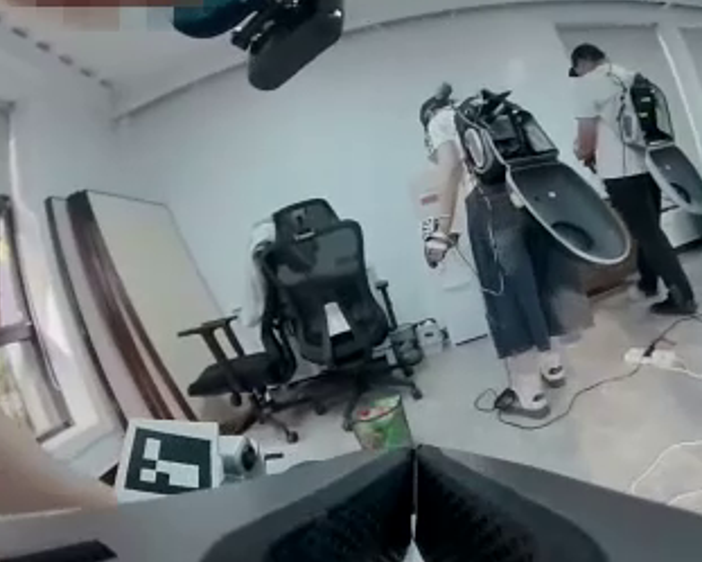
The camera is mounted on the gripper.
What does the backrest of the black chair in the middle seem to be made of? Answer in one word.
Mesh
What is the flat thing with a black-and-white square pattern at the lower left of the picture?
A printed fiducial marker
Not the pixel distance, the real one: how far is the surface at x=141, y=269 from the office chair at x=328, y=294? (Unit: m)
In the real scene, the surface at x=141, y=269 and the office chair at x=328, y=294 are separated by 1.42 m, point to point.
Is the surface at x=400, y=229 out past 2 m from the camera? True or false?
true
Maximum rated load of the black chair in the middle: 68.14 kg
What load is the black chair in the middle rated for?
68.14 kg
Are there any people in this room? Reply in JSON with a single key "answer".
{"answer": "yes"}
